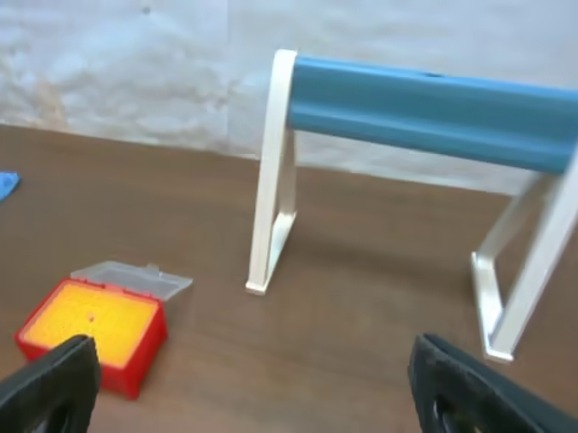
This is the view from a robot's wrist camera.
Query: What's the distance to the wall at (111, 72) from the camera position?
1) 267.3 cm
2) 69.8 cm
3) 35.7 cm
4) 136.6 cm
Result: 2) 69.8 cm
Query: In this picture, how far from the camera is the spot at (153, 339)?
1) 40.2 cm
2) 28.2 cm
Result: 1) 40.2 cm
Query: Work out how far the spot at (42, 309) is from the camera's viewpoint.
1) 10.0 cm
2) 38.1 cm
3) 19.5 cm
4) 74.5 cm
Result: 2) 38.1 cm
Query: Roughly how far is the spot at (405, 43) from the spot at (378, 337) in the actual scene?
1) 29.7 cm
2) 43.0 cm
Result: 2) 43.0 cm
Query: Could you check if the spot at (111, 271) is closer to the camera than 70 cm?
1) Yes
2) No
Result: 1) Yes
